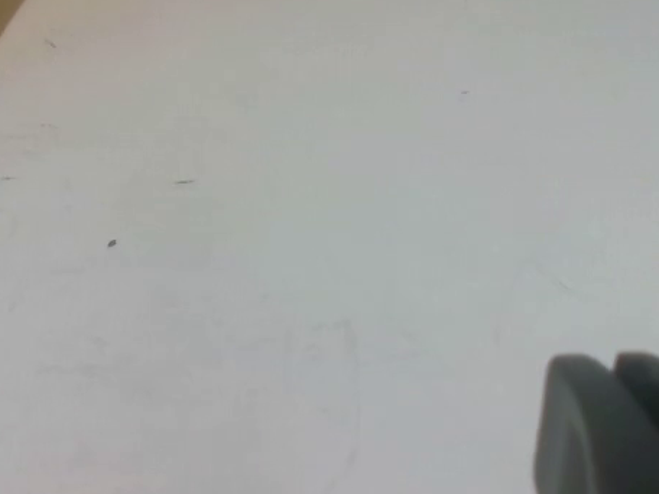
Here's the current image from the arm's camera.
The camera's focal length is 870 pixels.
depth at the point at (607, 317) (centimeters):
31.3
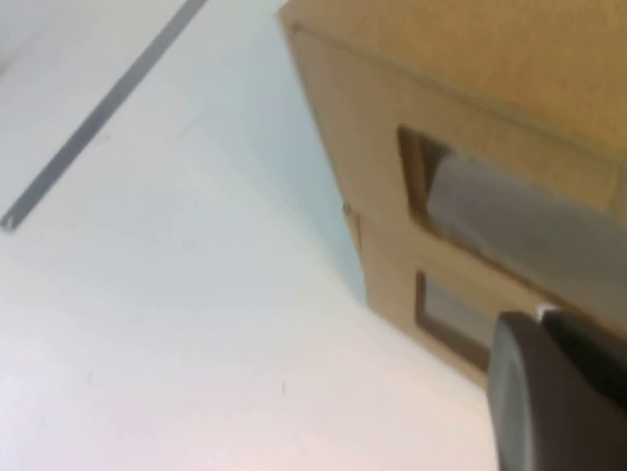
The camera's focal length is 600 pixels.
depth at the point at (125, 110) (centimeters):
69.7
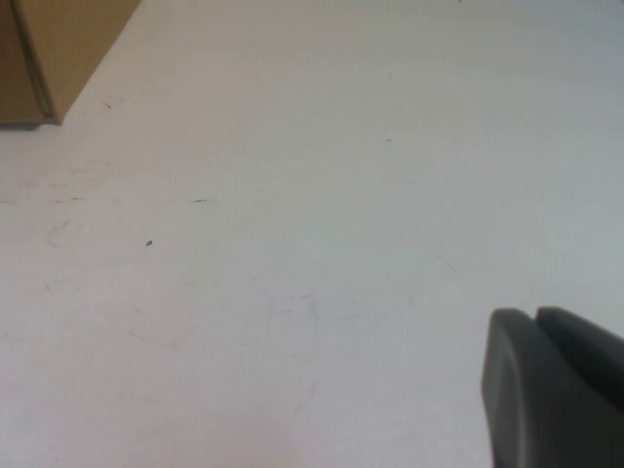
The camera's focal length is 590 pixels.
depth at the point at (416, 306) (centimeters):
30.2
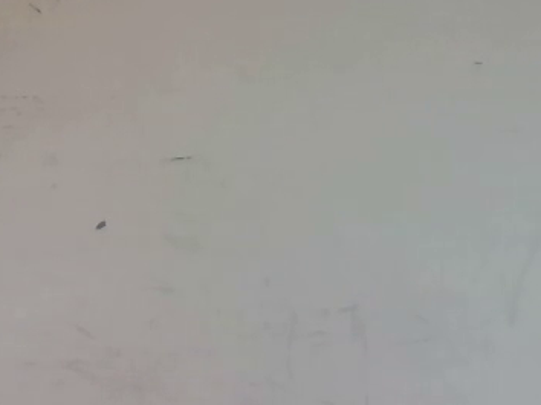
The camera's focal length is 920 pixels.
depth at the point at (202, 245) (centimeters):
33.8
